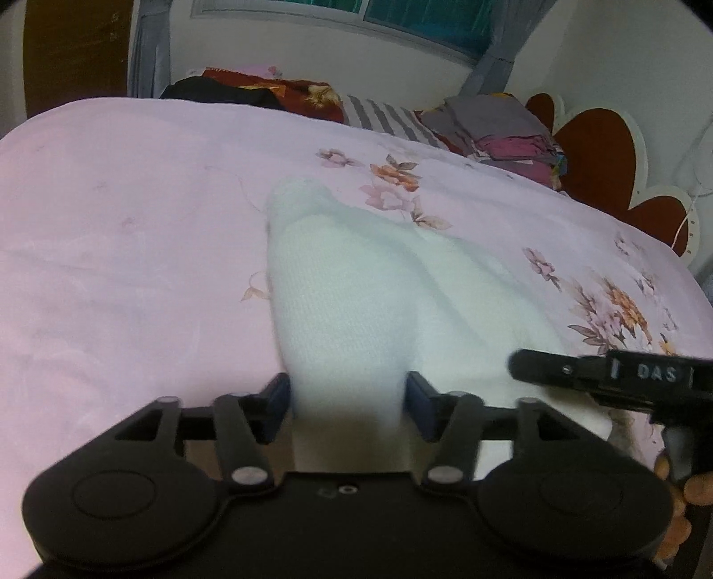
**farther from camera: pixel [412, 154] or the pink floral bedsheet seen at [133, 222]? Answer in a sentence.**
As for pixel [412, 154] and the pink floral bedsheet seen at [133, 222], the farther away is pixel [412, 154].

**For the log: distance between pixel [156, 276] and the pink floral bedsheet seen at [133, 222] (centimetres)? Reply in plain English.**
Straight-line distance, pixel [156, 276] to the pink floral bedsheet seen at [133, 222]: 6 cm.

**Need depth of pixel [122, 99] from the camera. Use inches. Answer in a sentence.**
The camera is separated from pixel [122, 99] by 14 in.

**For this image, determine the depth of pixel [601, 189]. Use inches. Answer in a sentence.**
The estimated depth of pixel [601, 189] from the camera is 46 in.

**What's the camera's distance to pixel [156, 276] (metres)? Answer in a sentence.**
The range from the camera to pixel [156, 276] is 0.18 m.

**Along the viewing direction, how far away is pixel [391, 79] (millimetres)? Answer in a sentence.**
Relative to the camera, pixel [391, 79] sits at a depth of 1532 mm.

